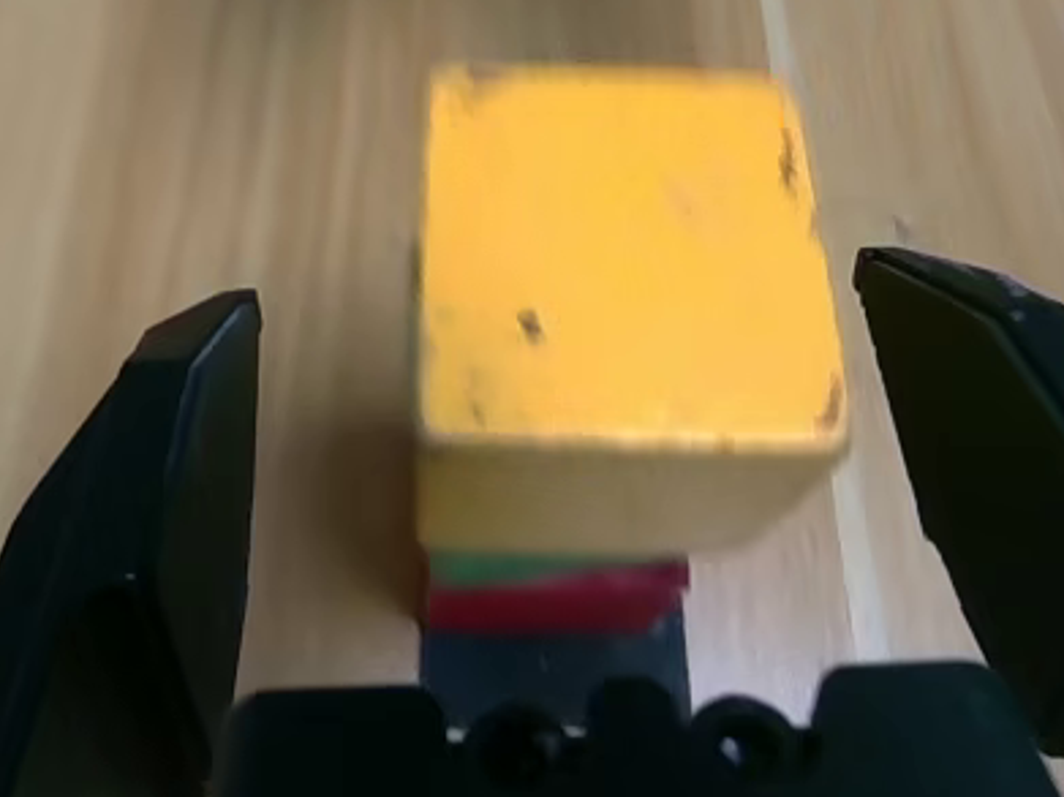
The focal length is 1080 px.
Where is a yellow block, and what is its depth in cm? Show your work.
Location: (632, 393)
Edge pixels: (420, 312), (834, 312)
Size in the image = 834 - 420 = 414 px
Actual size ≈ 4.4 cm
Depth = focal length × actual size / size in the image = 1080 × 4.4 / 414 = 11.5 cm
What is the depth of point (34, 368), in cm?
21.1
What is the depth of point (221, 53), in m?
0.250
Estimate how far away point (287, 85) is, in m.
0.248
